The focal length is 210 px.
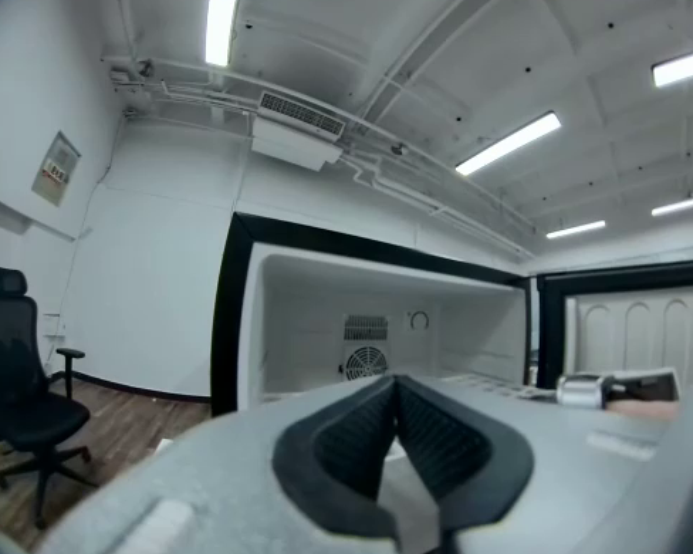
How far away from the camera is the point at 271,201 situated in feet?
7.897

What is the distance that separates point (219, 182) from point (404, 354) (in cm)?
267.3

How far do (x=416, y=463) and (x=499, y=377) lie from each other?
0.304 meters

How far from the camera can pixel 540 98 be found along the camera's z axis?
1296 millimetres

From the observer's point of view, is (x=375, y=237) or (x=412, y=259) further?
(x=375, y=237)

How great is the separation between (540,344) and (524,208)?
4671 mm

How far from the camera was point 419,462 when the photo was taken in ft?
0.257

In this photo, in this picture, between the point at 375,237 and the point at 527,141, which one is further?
the point at 375,237

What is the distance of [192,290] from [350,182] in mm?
2278

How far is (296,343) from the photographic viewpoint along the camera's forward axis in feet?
1.173

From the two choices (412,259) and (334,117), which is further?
(334,117)

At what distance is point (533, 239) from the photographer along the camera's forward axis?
4.019 meters

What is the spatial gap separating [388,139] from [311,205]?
1272 millimetres

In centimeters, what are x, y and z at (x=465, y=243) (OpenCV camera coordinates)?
(214.7, -61.5, 349.3)

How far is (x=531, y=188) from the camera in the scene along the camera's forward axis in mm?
2692

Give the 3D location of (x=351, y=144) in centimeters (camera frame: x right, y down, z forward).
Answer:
(1.8, -150.3, 220.2)

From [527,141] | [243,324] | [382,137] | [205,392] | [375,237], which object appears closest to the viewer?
[243,324]

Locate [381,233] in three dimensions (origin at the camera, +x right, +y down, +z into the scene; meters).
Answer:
(0.471, -0.600, 2.881)

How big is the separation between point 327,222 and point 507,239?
11.267 feet

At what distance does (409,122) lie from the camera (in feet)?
7.242

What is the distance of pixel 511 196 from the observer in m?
3.074

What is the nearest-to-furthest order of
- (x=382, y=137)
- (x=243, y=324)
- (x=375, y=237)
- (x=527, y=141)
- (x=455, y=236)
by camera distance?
(x=243, y=324)
(x=527, y=141)
(x=382, y=137)
(x=375, y=237)
(x=455, y=236)

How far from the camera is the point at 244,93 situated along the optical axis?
1.801m
